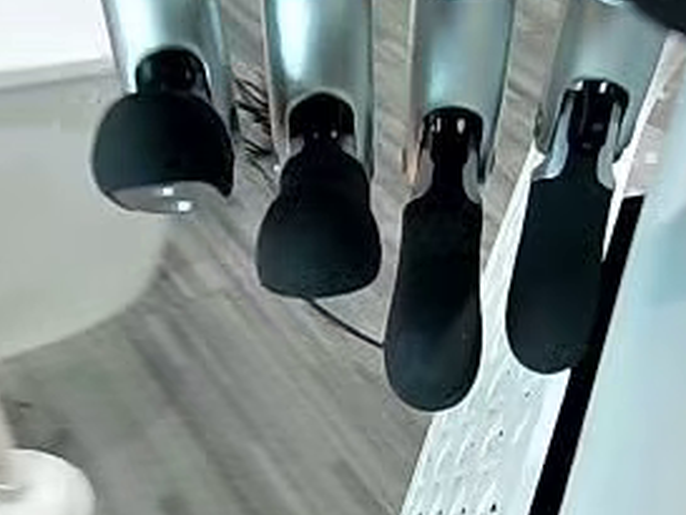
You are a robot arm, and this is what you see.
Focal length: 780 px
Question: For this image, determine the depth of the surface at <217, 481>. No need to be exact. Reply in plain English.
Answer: The surface at <217, 481> sits about 869 millimetres away.

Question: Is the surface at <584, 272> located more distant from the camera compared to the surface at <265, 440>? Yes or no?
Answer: no

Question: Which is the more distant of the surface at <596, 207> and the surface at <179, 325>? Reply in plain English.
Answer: The farther one is the surface at <179, 325>.

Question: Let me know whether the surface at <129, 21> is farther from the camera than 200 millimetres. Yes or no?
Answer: no

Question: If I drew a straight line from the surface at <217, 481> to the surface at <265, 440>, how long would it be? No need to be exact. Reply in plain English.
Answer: It comes to 77 millimetres.

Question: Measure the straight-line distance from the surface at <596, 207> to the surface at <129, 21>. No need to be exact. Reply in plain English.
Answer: It's about 68 millimetres.

